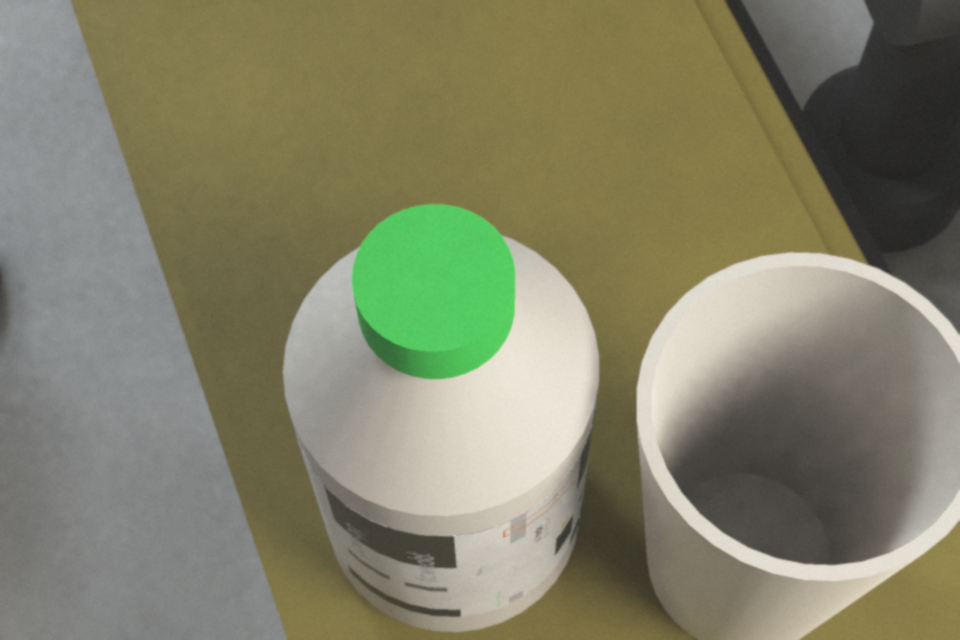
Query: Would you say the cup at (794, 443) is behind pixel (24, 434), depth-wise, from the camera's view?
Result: no
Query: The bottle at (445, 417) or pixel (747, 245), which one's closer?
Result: the bottle at (445, 417)
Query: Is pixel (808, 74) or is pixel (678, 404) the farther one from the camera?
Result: pixel (808, 74)
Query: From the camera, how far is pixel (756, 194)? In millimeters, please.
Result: about 459 millimeters
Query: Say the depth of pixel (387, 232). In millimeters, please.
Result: about 304 millimeters
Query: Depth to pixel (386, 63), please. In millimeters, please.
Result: about 478 millimeters
